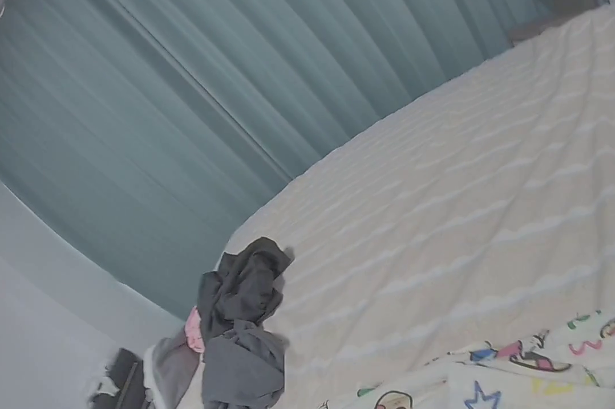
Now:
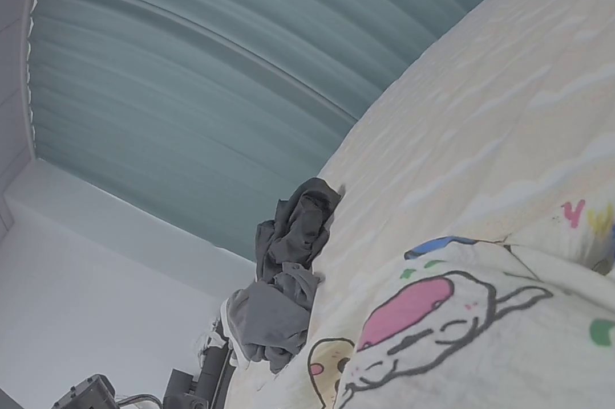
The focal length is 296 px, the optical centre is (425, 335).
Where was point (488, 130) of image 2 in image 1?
[459, 246]
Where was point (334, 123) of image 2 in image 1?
[264, 175]
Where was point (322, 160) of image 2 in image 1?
[245, 208]
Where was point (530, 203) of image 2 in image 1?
[501, 314]
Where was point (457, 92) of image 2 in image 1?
[419, 195]
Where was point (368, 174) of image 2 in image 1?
[324, 246]
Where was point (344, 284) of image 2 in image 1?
[327, 352]
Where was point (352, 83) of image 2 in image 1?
[290, 140]
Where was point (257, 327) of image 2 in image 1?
[225, 384]
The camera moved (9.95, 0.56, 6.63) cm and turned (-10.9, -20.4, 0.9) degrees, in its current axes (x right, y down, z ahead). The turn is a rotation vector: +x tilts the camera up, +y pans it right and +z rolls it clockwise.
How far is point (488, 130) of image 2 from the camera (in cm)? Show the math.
Match in image 1: (459, 246)
Lens distortion: too large to triangulate
Depth by eye ≈ 22.1 cm
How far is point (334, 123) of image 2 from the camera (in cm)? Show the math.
Match in image 1: (264, 175)
Lens distortion: too large to triangulate
Depth by eye ≈ 134.0 cm
